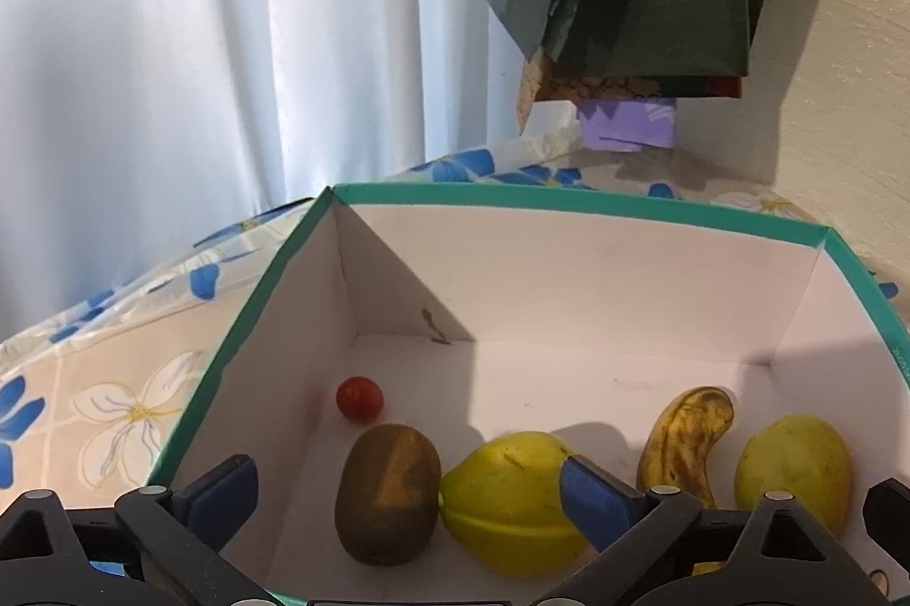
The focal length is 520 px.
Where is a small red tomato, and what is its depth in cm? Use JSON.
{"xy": [360, 399], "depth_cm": 27.3}
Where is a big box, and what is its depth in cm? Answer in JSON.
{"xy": [580, 209], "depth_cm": 24.9}
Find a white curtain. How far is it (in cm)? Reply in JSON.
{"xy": [91, 118], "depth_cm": 34.9}
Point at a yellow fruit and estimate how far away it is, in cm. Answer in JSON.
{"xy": [510, 503], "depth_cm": 18.6}
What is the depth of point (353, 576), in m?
0.217
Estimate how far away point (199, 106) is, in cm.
39.9
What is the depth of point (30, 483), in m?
0.262
